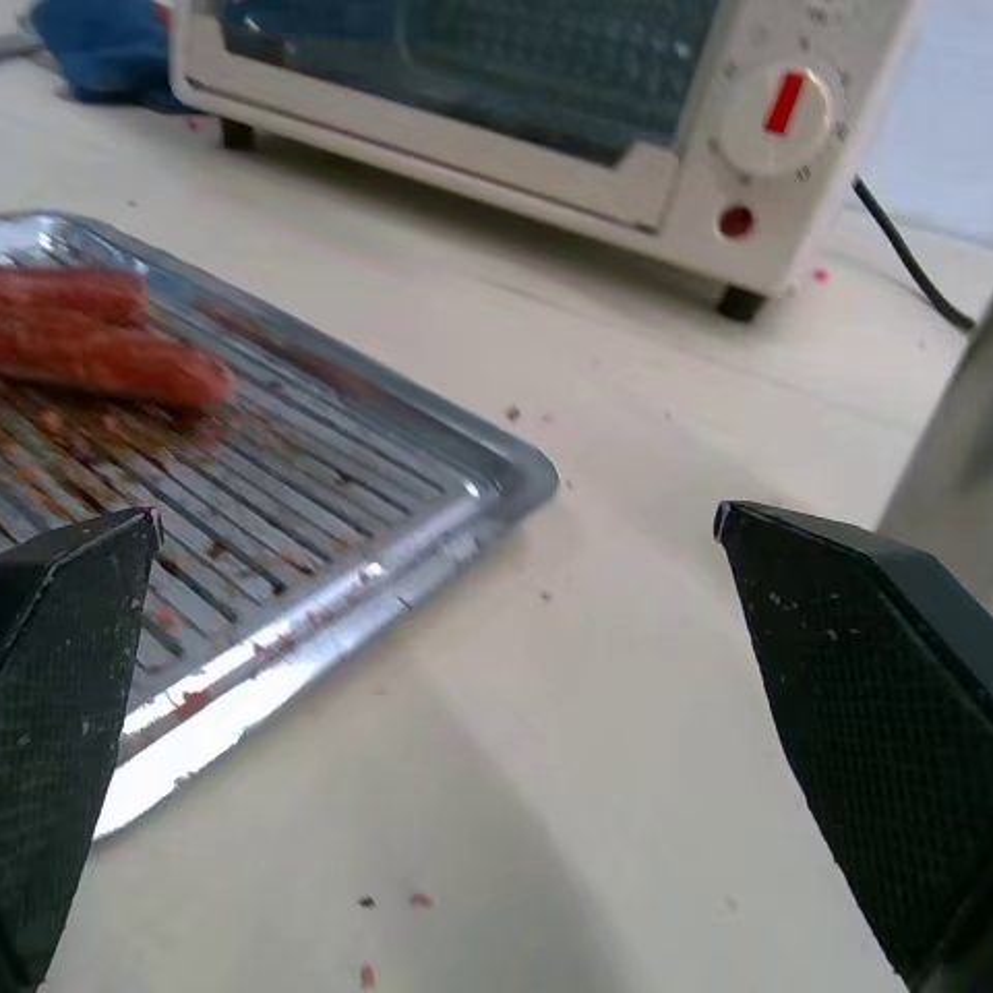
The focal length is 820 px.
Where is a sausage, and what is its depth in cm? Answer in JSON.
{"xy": [38, 346], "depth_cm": 22.0}
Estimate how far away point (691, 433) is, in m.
0.257
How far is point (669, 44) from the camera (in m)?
0.310
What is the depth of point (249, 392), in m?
0.239
